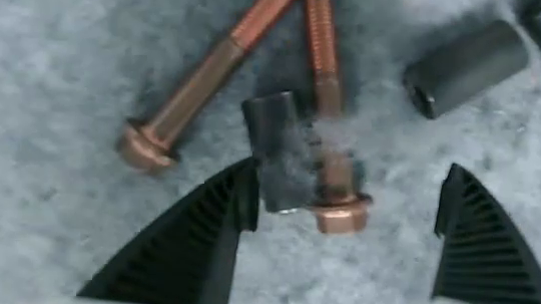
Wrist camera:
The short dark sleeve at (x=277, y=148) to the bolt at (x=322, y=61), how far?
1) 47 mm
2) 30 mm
2
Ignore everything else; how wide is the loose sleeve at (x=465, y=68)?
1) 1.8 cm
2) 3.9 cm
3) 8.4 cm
1
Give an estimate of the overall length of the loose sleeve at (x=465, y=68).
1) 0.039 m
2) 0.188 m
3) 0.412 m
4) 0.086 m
1
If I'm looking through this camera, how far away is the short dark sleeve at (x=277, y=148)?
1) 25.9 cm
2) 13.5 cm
2
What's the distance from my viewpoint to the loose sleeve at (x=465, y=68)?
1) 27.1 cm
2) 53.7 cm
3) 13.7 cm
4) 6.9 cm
3
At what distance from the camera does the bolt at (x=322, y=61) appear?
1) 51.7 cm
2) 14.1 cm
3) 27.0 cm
2
